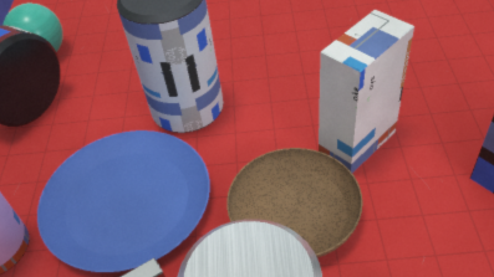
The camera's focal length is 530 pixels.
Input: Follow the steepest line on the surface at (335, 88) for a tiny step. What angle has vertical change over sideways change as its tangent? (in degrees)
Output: ~90°
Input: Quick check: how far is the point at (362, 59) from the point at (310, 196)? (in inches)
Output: ~4.5 inches
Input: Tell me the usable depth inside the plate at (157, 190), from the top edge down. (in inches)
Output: ~0.3 inches
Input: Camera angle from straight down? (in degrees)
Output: ~43°
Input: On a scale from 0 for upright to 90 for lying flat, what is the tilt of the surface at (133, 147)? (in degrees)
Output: ~66°
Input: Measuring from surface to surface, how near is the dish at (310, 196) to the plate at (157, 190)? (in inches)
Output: ~0.7 inches
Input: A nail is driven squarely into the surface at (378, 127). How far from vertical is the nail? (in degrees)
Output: ~90°
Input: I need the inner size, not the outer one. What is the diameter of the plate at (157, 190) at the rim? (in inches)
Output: ~5.2 inches
